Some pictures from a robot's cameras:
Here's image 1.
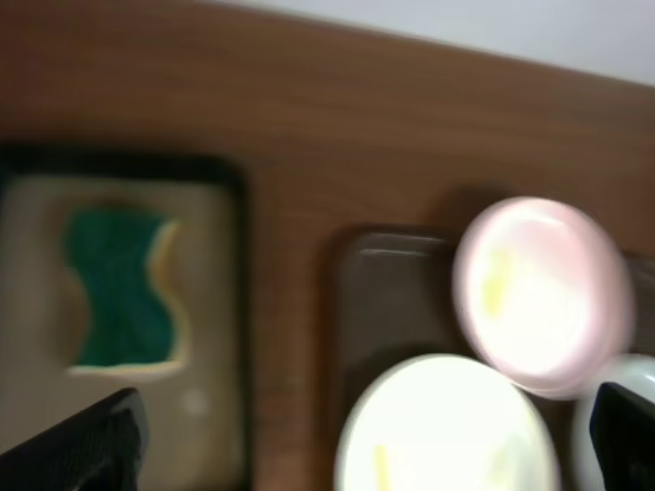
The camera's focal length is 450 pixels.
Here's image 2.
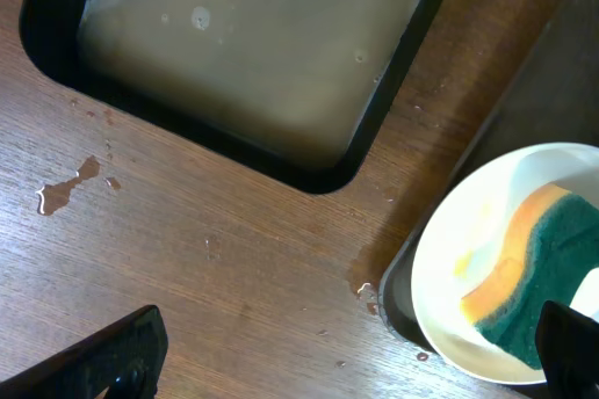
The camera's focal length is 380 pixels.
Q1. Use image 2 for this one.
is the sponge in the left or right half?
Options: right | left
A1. right

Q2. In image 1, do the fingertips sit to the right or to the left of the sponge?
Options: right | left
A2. right

